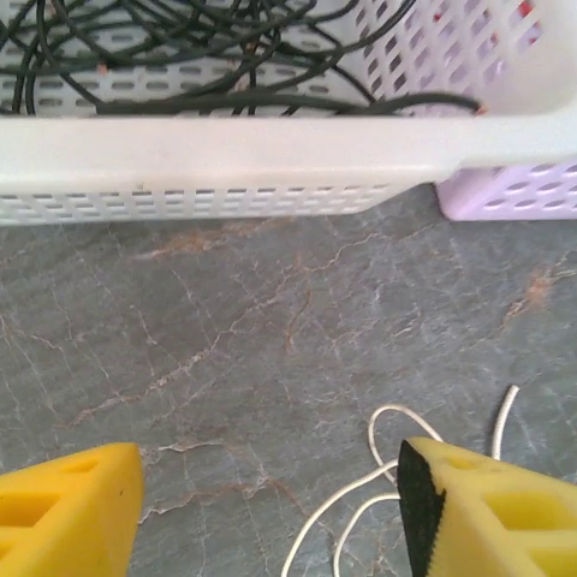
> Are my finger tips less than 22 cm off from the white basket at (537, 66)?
yes
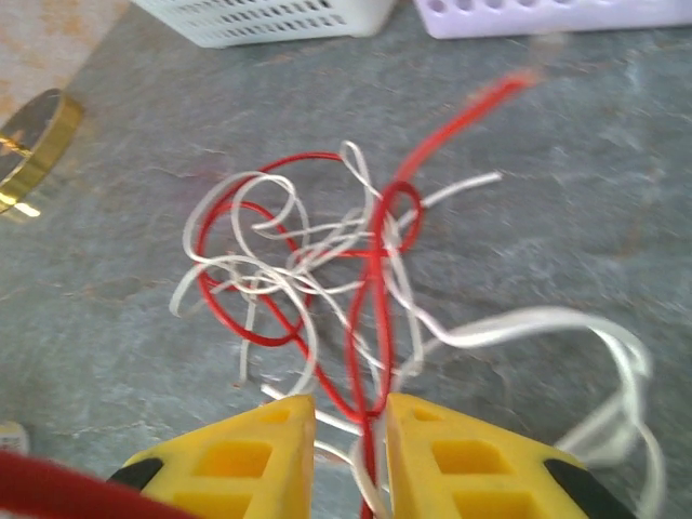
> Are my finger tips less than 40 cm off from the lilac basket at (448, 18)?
yes
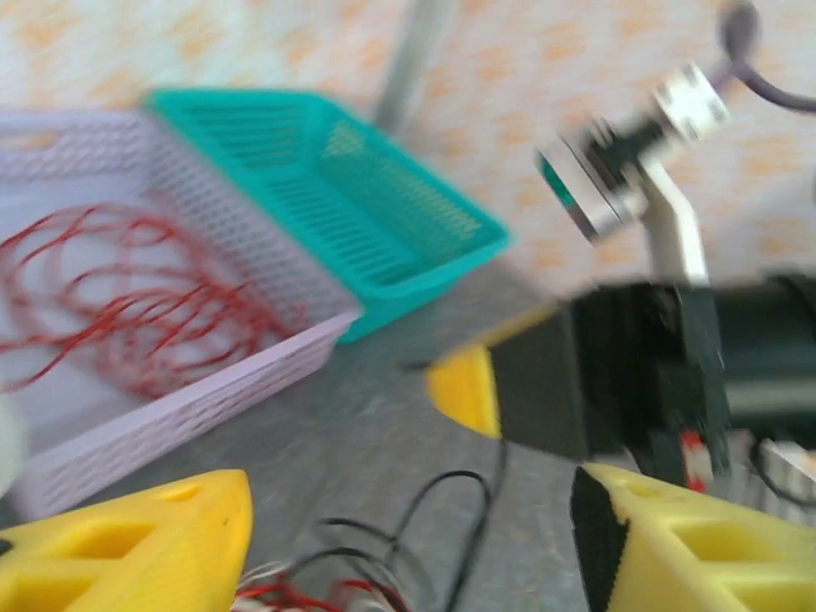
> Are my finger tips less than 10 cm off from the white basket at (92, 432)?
no
